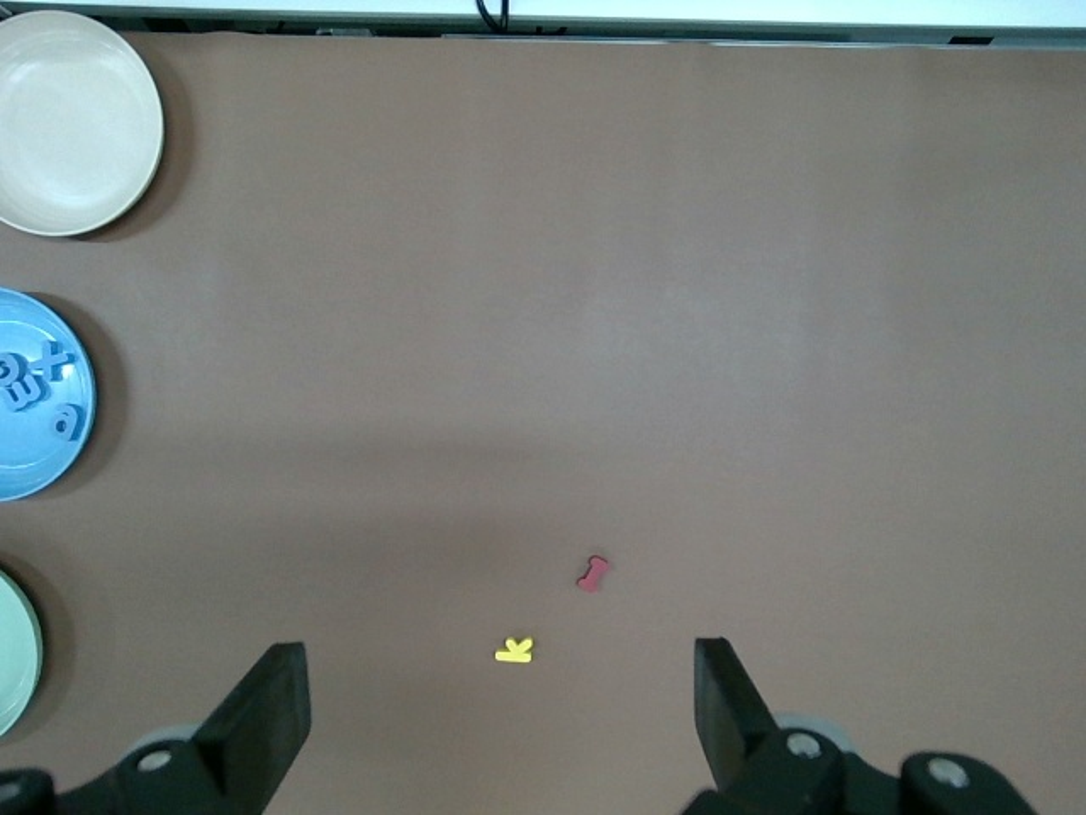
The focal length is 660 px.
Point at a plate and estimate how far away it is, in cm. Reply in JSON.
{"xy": [46, 377], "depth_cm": 60.3}
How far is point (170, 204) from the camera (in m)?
0.602
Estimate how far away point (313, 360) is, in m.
0.603
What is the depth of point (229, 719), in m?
0.115
